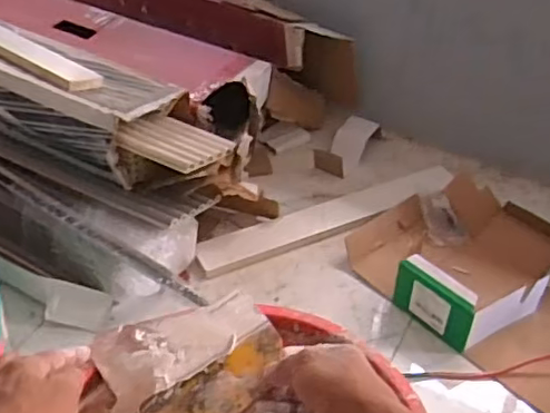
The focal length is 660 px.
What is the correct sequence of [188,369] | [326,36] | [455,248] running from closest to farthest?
[188,369] < [455,248] < [326,36]

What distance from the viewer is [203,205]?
1.097 metres

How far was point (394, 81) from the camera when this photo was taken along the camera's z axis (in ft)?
4.607

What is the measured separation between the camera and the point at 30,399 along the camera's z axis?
438 mm

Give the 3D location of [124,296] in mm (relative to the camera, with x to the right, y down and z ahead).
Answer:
(-221, 132, 1009)

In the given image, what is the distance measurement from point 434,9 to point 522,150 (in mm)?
344

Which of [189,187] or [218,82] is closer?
[189,187]

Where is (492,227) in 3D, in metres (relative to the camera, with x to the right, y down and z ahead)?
(0.401, 0.040, 1.189)

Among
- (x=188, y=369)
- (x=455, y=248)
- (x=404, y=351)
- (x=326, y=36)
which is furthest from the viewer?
(x=326, y=36)

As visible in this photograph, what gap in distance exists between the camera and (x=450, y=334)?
1006mm

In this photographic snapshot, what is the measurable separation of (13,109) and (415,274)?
0.710 meters

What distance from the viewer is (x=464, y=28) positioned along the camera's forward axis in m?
1.294

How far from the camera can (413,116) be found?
1.408m

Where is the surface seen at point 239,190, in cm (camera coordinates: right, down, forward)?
(-5.8, -2.7, 112.7)

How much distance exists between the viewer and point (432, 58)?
4.409 ft

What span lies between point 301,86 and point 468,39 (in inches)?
14.32

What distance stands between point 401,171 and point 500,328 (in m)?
0.416

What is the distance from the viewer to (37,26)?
1374mm

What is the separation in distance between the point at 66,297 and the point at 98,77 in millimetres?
374

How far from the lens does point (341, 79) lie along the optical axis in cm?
136.6

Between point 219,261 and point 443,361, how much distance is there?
1.306 feet

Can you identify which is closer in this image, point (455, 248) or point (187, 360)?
point (187, 360)

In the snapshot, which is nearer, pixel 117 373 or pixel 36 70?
pixel 117 373
